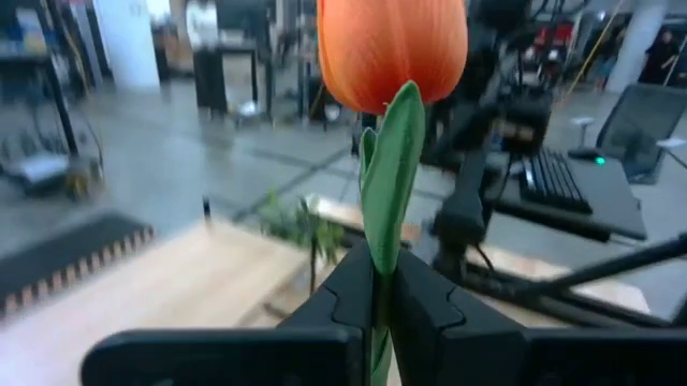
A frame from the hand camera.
From this vantage point, how far off is the spot at pixel (57, 31)? A rough figure will do.
Answer: About 8 ft.
How far off is the spot at pixel (91, 217) from whoever took this picture? A rough figure will do.
Answer: About 8 ft.
How far is it from the spot at pixel (233, 109) over to the spot at pixel (240, 161)? A rough figure will do.
Answer: About 4 ft.
camera to the spot at pixel (487, 122) distance pls
A rough figure will do.
Answer: About 1 ft.
How far would I have to move to get from the spot at pixel (91, 217) to the spot at pixel (57, 31) in a straight line? A rough figure will do.
Answer: About 4 ft.
Please give distance of the spot at pixel (420, 330) from the spot at pixel (541, 167). A rough figure will do.
Answer: About 4 ft.
